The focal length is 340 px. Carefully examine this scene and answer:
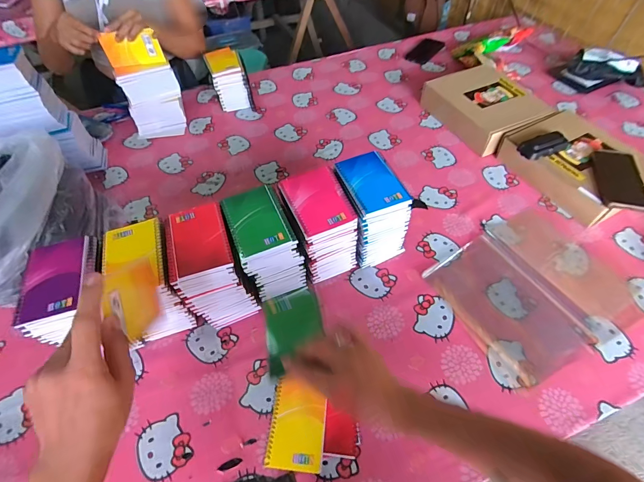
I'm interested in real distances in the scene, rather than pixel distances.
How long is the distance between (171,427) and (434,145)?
2.846 ft

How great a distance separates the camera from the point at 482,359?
1.896 feet

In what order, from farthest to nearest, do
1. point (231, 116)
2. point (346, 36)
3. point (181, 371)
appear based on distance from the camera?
point (346, 36), point (231, 116), point (181, 371)

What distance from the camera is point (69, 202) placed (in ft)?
2.26

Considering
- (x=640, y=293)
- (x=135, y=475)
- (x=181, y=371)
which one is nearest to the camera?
(x=135, y=475)

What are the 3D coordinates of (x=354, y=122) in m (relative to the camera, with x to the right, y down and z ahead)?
(0.095, -0.345, 0.993)

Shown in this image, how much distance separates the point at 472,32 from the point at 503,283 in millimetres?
1132

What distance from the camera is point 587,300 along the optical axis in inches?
24.97

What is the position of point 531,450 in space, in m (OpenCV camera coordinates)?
(0.222, 0.223, 0.362)

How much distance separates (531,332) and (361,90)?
2.794ft

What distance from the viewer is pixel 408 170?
0.86 m

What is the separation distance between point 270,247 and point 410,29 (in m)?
1.91

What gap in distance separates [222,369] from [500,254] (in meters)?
0.59

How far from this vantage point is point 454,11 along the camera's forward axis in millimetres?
1789

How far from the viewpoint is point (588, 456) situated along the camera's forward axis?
1.127ft

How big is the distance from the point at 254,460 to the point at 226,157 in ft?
2.32

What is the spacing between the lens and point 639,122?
991 millimetres

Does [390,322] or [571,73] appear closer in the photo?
[390,322]

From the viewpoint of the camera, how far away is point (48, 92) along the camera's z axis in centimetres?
76.8

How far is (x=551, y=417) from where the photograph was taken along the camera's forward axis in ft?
1.73

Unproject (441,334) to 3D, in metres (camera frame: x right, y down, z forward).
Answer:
(0.212, 0.167, 0.606)

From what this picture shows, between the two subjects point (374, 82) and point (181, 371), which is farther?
point (374, 82)

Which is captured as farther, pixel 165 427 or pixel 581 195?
pixel 581 195
